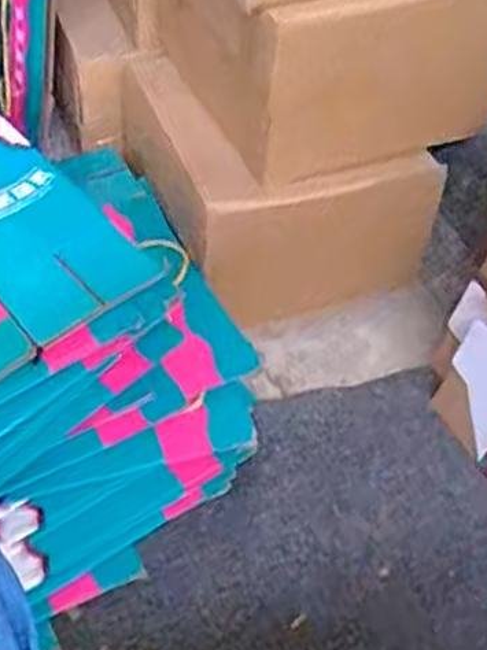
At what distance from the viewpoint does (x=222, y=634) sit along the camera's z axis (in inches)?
32.60

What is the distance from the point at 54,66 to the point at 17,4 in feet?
0.310

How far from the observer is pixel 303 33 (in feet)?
2.989

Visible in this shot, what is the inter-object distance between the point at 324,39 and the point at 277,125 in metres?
0.104

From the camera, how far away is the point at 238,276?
3.486 feet

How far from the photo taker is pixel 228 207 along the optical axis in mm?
1010

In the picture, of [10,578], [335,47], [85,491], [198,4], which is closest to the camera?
[10,578]

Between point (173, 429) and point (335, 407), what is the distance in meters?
0.244

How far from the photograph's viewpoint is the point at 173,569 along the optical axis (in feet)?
2.858

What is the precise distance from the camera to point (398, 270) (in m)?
1.109

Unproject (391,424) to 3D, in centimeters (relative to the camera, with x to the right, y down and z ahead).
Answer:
(16.6, 11.2, 102.8)

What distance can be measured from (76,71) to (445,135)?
514 millimetres

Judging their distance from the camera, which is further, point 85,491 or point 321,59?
point 321,59

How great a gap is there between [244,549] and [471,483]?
255 mm

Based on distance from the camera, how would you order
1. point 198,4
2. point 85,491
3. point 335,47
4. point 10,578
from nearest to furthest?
1. point 10,578
2. point 85,491
3. point 335,47
4. point 198,4

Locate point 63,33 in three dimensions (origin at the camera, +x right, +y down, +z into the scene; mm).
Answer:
(-245, -399, 1198)

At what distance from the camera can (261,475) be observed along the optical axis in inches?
37.59

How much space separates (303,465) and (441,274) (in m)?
0.367

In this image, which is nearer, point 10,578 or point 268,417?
point 10,578

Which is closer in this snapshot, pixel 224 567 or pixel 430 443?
pixel 224 567

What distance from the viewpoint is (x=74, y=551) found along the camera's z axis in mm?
835

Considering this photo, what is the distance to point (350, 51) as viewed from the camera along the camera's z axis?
0.947 m

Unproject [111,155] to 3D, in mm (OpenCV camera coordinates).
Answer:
(-173, -223, 1161)
